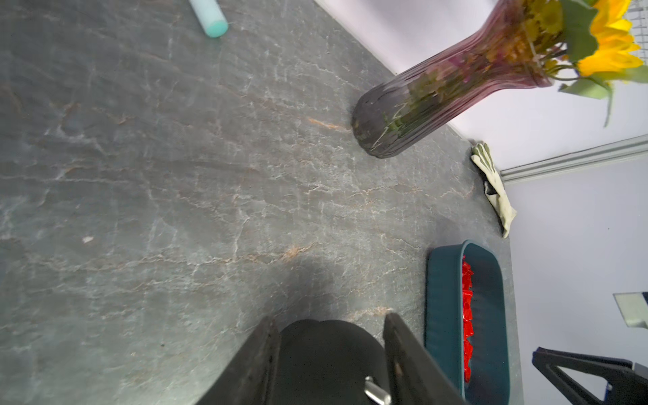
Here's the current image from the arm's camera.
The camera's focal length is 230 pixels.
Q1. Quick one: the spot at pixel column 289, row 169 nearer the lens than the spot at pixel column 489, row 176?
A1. Yes.

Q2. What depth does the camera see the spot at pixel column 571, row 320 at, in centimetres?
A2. 56 cm.

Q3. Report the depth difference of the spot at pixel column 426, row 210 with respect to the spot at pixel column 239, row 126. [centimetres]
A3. 18 cm.

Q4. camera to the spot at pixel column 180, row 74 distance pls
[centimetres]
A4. 23 cm.

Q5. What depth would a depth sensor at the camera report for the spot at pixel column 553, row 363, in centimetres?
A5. 26 cm.

